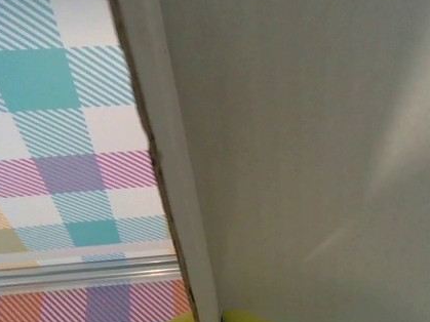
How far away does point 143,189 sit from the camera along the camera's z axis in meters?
0.657

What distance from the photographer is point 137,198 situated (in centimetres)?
67.3

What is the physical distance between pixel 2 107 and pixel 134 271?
1.485 ft

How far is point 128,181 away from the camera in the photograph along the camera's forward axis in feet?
2.087

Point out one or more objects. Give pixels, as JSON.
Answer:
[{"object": "box", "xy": [349, 140]}]

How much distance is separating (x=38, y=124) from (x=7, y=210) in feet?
0.713

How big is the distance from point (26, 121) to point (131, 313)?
45.1 cm

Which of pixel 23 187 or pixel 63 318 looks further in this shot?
pixel 63 318

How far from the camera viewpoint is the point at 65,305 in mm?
788

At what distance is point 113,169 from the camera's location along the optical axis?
610mm

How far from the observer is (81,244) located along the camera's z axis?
767 millimetres

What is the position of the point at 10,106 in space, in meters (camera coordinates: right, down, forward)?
(-0.251, -0.067, 0.495)

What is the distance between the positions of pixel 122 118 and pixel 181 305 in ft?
1.447

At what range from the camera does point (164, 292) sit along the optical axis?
81.7 centimetres

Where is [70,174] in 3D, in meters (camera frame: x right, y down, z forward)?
(-0.219, 0.021, 0.607)

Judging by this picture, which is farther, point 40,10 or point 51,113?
point 51,113

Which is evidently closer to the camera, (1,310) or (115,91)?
(115,91)

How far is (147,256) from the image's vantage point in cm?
83.3
